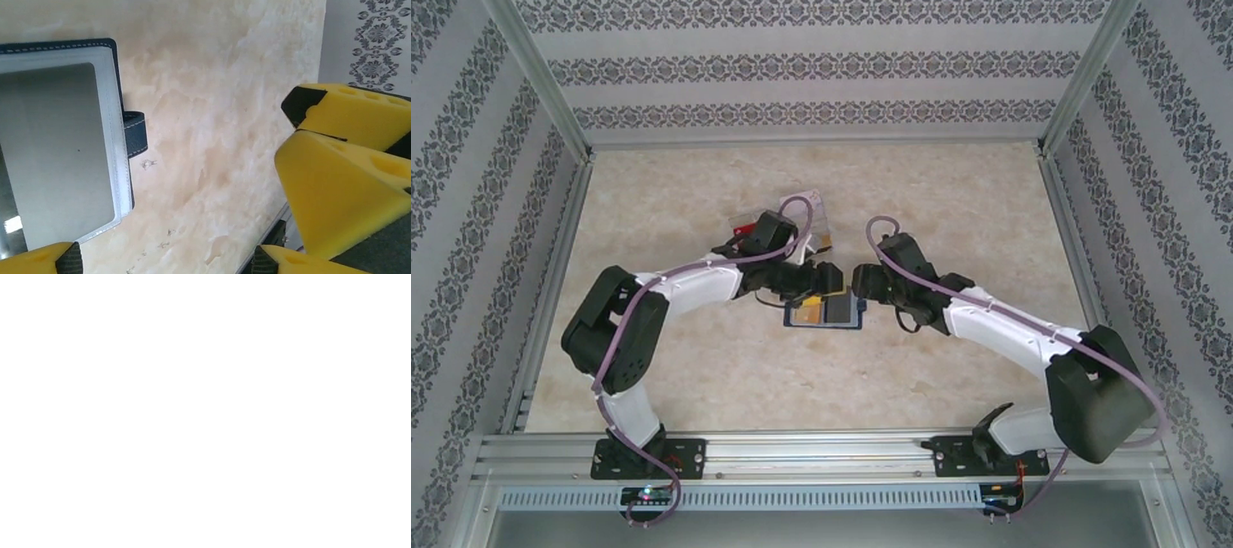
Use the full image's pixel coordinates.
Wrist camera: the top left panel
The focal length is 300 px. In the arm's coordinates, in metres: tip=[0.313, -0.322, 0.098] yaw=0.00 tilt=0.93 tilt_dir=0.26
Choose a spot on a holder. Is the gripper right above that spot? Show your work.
Holder: pixel (35, 148)
Spot straight below the gripper: (47, 201)
Error right in the image ≈ -0.003 m
Error up in the image ≈ 0.026 m
Image right, in the arm's axes = (cos(yaw), sin(yaw)) = (cos(0.00), sin(0.00)) = (1.000, 0.000)
Image up, in the arm's axes = (-sin(yaw), cos(yaw)) = (0.000, 1.000)
Move = error right × image right + error up × image up = -0.003 × (1.000, 0.000) + 0.026 × (0.000, 1.000) = (-0.003, 0.026) m
Target = tip + move = (0.313, -0.322) + (-0.003, 0.026) = (0.310, -0.296) m
Distance to move = √((-0.003)² + 0.026²) = 0.026 m
Lined up (within 0.02 m)? 0.026 ≥ 0.02, so no
